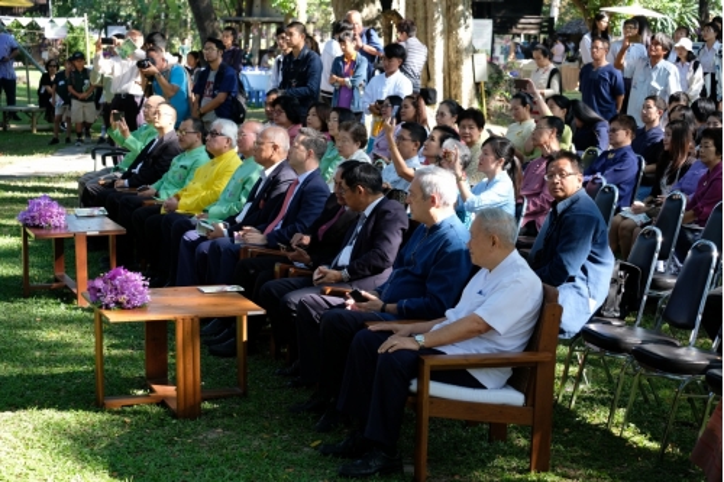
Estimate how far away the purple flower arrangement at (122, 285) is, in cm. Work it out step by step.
Endpoints: (87, 288), (148, 288)
Real size ≈ 31.5 cm
Size in the image = 148 − 87 = 61 px
Focal length ≈ 1100 px
Depth = focal length × real size ÷ size in the image = 1100 × 31.5 ÷ 61 = 568.0 cm
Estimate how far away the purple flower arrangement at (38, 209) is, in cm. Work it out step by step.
Endpoints: (18, 214), (66, 214)
Real size ≈ 36.3 cm
Size in the image = 66 − 18 = 48 px
Depth = focal length × real size ÷ size in the image = 1100 × 36.3 ÷ 48 = 831.9 cm
